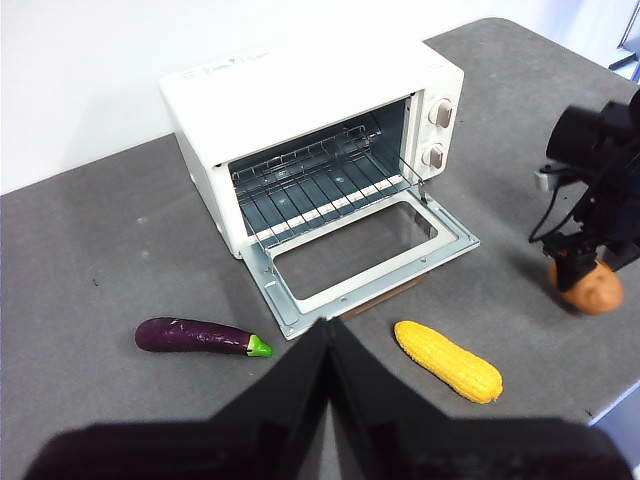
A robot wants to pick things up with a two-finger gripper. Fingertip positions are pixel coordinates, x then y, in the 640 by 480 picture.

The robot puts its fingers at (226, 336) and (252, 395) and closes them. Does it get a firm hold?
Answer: No

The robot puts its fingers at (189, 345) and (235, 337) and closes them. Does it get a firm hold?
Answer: No

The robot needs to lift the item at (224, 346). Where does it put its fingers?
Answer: [[196, 317], [214, 367]]

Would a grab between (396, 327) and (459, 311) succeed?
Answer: No

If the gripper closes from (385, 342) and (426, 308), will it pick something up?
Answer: No

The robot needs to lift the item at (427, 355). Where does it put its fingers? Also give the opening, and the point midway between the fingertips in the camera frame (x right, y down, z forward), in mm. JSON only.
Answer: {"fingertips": [[429, 390], [461, 342]], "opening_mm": 75, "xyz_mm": [139, 148, 537]}

